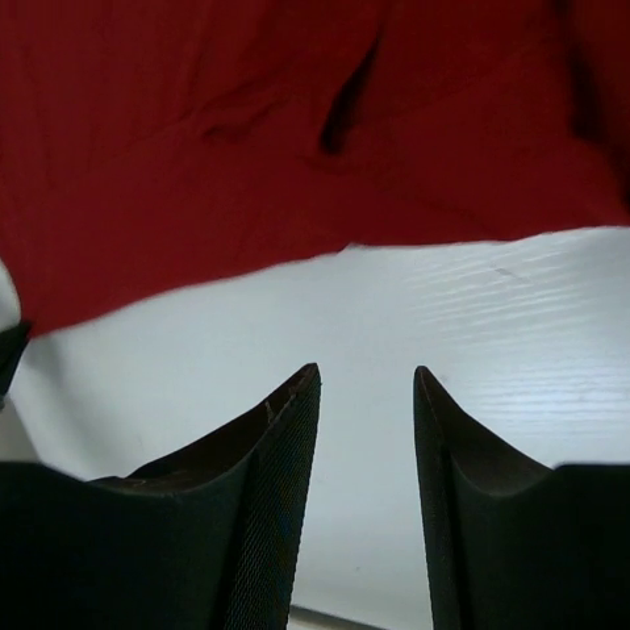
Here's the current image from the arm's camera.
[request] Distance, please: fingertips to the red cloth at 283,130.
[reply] roughly 7.3 inches
